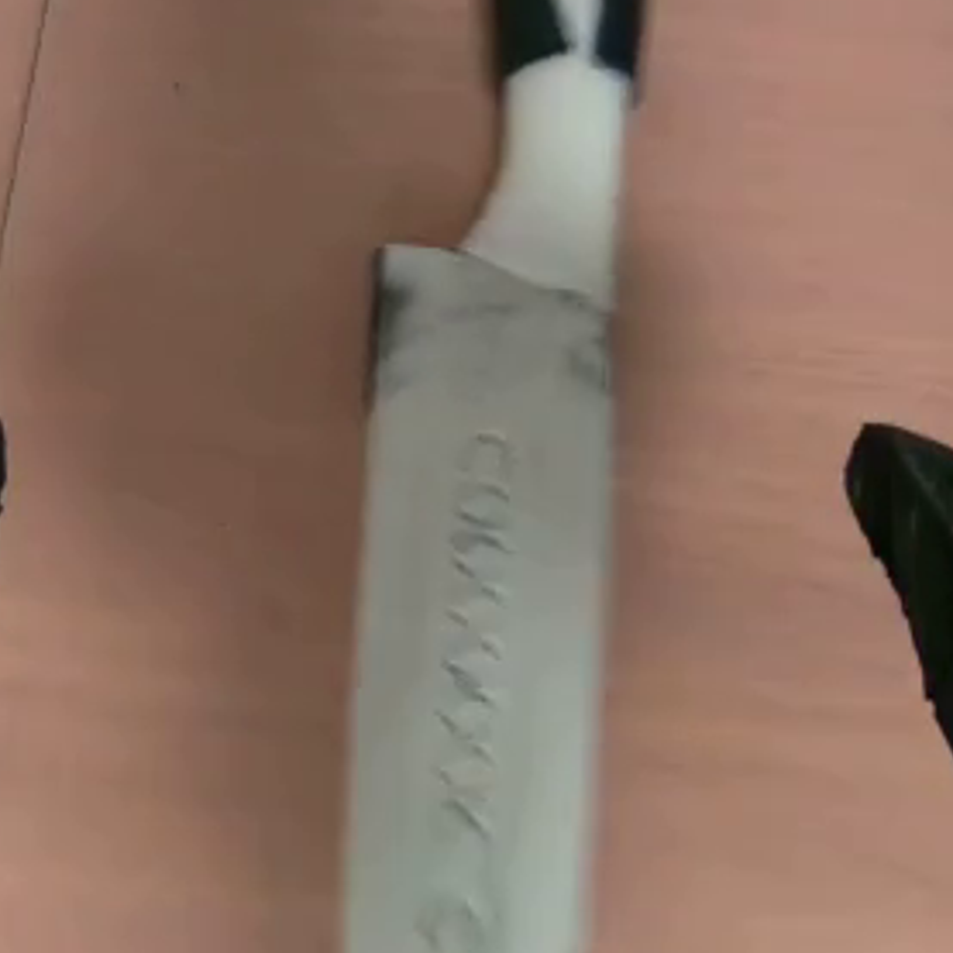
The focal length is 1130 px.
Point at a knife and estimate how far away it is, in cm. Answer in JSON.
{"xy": [479, 724], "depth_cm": 17.7}
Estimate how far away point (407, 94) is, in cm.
21.6
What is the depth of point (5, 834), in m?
0.184
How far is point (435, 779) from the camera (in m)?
0.176
